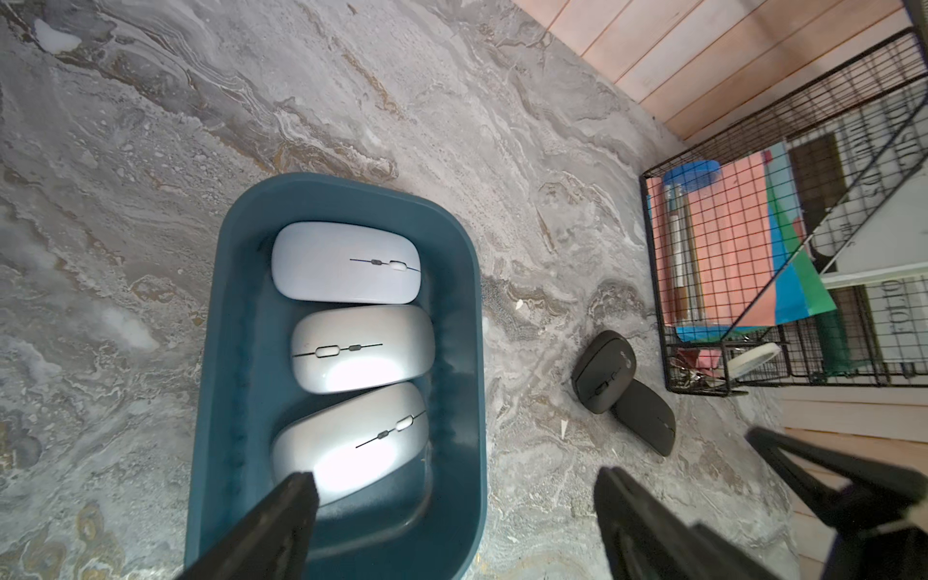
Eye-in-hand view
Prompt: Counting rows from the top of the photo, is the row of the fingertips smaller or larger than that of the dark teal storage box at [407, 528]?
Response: smaller

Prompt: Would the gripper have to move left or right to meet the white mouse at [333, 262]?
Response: left

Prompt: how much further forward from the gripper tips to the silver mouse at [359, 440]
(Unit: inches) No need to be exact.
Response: 4 in

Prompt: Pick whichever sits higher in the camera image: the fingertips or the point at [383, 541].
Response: the fingertips

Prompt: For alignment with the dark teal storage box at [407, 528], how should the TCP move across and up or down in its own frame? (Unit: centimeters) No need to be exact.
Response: 4 cm left; 18 cm down

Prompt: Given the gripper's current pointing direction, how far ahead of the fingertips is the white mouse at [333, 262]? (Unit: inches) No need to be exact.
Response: 6 in

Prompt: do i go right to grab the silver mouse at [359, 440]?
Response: no

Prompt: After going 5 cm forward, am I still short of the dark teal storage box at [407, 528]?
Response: yes

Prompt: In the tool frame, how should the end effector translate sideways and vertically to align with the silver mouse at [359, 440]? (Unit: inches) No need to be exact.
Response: 3 in left; 4 in down

